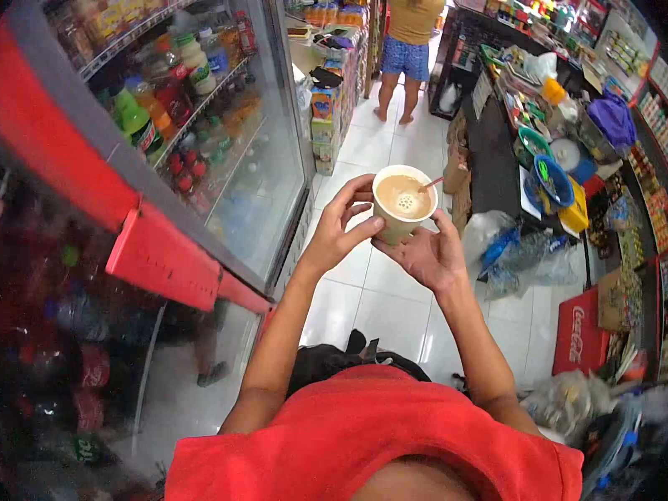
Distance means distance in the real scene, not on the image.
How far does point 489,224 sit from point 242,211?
3.145 ft

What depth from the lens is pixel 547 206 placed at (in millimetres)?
667

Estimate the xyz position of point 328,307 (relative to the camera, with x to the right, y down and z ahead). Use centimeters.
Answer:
(-3.0, 31.5, 141.0)

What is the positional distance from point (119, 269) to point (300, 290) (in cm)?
21.8

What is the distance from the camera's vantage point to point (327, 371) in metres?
0.436

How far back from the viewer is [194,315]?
1033 millimetres

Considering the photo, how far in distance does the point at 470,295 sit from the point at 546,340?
5.660ft

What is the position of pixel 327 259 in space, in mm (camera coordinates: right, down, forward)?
(-8, 11, 302)

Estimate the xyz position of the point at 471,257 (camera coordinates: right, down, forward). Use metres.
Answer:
(0.589, 0.031, 0.990)

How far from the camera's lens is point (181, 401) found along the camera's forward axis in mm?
1049

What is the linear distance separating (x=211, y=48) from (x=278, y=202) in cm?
74.3

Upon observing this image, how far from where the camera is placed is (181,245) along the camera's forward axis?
0.310 meters

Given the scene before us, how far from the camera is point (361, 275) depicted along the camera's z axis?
142.4 cm

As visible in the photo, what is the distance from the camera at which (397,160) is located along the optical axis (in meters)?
1.801

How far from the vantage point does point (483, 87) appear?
1133 millimetres

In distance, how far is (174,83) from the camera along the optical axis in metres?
0.371
